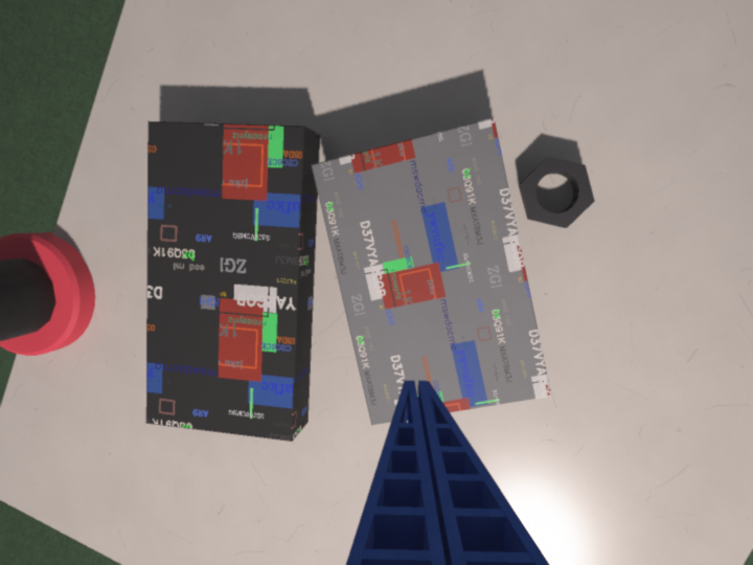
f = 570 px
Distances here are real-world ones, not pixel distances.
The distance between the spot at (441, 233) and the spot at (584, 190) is 9.0 cm.
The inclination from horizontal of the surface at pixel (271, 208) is 0 deg.
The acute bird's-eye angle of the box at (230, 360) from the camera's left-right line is 87 deg.
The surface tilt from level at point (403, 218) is 0 deg.
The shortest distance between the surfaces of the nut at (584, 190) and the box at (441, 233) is 0.9 cm.
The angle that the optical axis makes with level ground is 78 deg.
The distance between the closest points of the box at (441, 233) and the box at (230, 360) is 0.7 cm.
